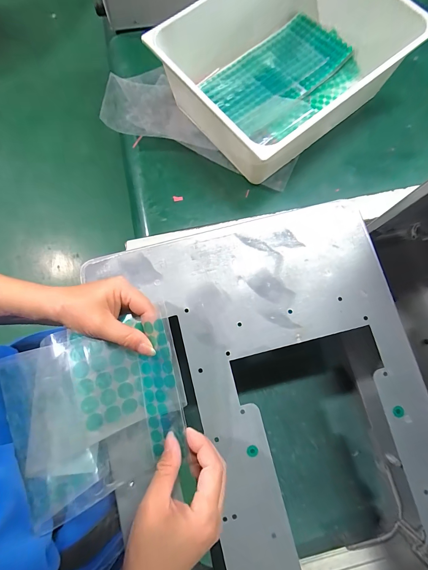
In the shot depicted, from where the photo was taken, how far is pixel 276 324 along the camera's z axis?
12.55 inches

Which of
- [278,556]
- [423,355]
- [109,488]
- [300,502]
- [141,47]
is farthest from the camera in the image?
[141,47]

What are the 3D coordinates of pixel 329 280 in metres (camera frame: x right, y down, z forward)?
(0.135, -0.005, 0.328)

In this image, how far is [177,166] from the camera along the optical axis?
50.7 cm

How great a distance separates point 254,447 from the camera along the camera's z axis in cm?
29.4

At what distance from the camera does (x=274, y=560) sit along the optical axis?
0.913ft

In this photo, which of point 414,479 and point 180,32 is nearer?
point 414,479

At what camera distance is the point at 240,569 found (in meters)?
0.277

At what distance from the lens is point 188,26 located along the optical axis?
460mm

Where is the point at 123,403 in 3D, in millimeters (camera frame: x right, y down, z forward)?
(-86, 111, 263)

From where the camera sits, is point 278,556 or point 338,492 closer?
point 278,556

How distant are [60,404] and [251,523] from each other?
22.4 centimetres

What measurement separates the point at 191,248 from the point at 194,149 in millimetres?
267

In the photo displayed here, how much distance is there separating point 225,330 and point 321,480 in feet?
0.945

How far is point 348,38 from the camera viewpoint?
1.703ft

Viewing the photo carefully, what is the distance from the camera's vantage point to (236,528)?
0.929 feet

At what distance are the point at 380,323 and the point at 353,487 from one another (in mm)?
265

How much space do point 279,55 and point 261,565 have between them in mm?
775

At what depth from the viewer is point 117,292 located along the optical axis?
0.259 m

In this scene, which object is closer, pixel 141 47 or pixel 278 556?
pixel 278 556

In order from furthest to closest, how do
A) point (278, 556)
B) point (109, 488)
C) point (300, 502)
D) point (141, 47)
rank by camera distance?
point (141, 47) → point (300, 502) → point (278, 556) → point (109, 488)

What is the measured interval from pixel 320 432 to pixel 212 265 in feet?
1.005

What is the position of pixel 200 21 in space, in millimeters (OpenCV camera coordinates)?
(-23, -444, 472)
